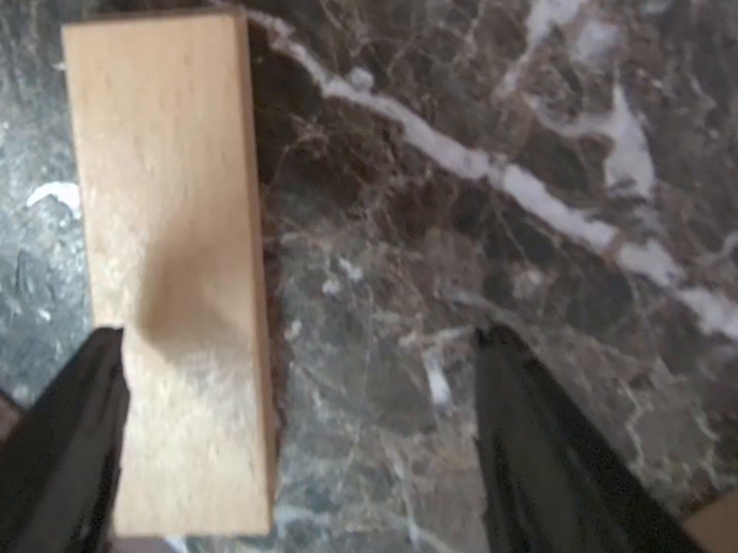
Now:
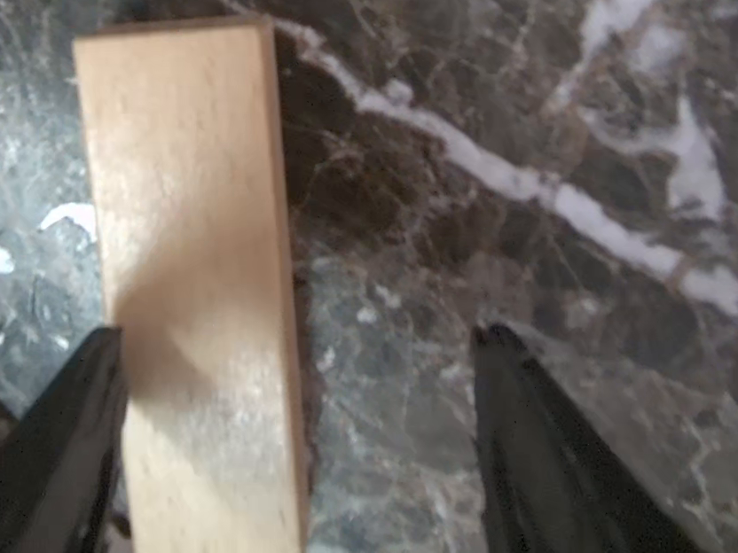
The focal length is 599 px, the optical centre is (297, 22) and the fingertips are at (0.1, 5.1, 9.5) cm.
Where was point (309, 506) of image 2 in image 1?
[277, 470]
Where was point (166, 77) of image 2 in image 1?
[149, 63]
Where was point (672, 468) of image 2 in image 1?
[610, 428]
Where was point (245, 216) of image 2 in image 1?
[220, 192]
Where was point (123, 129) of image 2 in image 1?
[107, 111]
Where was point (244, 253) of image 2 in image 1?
[219, 228]
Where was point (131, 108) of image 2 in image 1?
[115, 91]
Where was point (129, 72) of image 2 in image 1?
[114, 58]
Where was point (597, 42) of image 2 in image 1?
[540, 34]
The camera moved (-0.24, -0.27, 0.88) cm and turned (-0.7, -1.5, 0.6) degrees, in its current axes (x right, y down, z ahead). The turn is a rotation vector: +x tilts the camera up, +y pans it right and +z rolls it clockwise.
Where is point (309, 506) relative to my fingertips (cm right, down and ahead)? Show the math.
Match in image 1: (277, 470)
Lens distortion: small
Corrected for the turn = (277, 470) rotated by (0.7, 1.5, -0.6) degrees = (297, 459)
Shift in y = 459 − 506 = -47 px
Pixels from centre = 459 − 22 = 437 px
Depth = (focal length × move down − pixels from centre × move ahead) ÷ shift = (599 × (-0.27) − 437 × 0.88) ÷ (-47) = (-161.73 − 384.56) ÷ (-47) = -546.29 ÷ (-47) = 11.6 cm
Right of the camera ≈ 0.2 cm
Down from the camera ≈ 8.8 cm
Offset = (right, down, depth) − fingertips = (0.2, 8.8, 11.6) − (0.1, 5.1, 9.5) = (0.1, 3.7, 2.1) cm
If I closed now, would that point be between the fingertips? no
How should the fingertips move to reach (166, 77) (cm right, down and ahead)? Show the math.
Match in image 1: (149, 63)
Lens distortion: small
Corrected for the turn = (149, 63) rotated by (0.7, 1.5, -0.6) degrees = (166, 57)
Shift in y = 57 − 77 = -20 px
Pixels from centre = 57 − 22 = 35 px
Depth = (focal length × move down − pixels from centre × move ahead) ÷ shift = (599 × (-0.27) − 35 × 0.88) ÷ (-20) = (-161.73 − 30.8) ÷ (-20) = -192.53 ÷ (-20) = 9.6 cm
Right of the camera = (x − centre x) × depth ÷ focal length = (166 − 297) × 9.6 ÷ 599 = -2.1 cm
Down from the camera = (y − centre y) × depth ÷ focal length = (77 − 22) × 9.6 ÷ 599 = 0.9 cm
Offset = (right, down, depth) − fingertips = (-2.1, 0.9, 9.6) − (0.1, 5.1, 9.5) = (-2.2, -4.2, 0.1) cm
If I closed now, would that point be between the fingertips? no
